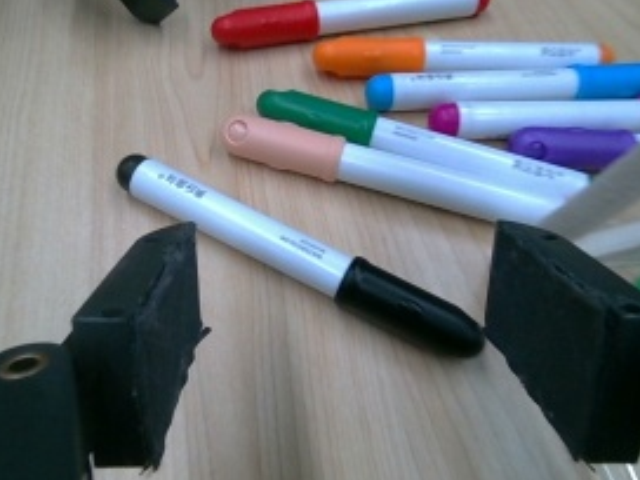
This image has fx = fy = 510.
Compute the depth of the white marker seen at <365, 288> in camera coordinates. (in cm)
The z-distance from the camera to the white marker seen at <365, 288> is 15.9 cm.

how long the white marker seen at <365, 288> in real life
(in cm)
Measured end to end, the white marker seen at <365, 288> is approximately 13.6 cm.

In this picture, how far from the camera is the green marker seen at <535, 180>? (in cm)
From the lens, the green marker seen at <535, 180> is about 18.5 cm away.

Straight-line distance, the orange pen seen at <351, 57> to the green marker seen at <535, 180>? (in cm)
The distance of the orange pen seen at <351, 57> from the green marker seen at <535, 180> is about 8.9 cm.

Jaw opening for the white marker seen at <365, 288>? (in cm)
The true width of the white marker seen at <365, 288> is 1.5 cm.

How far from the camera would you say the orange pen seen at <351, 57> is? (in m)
From where the picture was taken, the orange pen seen at <351, 57> is about 0.216 m away.

